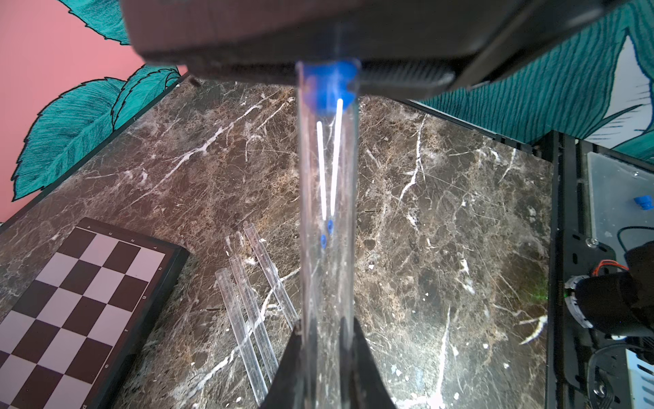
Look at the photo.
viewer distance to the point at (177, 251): 293 mm.
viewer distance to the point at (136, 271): 278 mm.
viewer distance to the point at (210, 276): 307 mm.
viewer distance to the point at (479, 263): 331 mm.
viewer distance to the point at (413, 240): 343 mm.
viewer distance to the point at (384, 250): 334 mm.
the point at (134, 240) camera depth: 295 mm.
